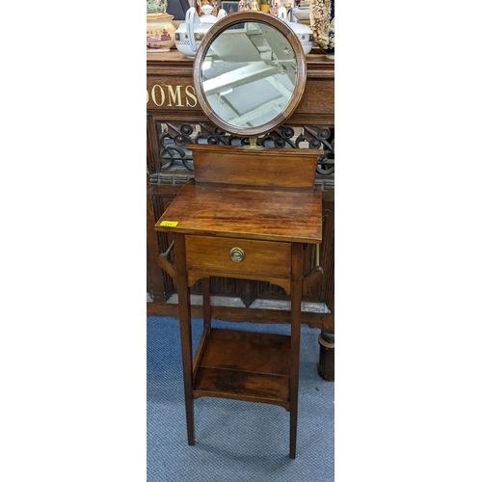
The mirror glass near (249,74) measures 0.26 metres across.
End to end, the rectangular table top near (246,212) spans about 0.40 metres.
distance from the mirror glass near (249,74) to the tapered leg near (295,343) is roughly 0.75 metres
The maximum extent of the tapered leg near (295,343) is roughly 0.57 metres.
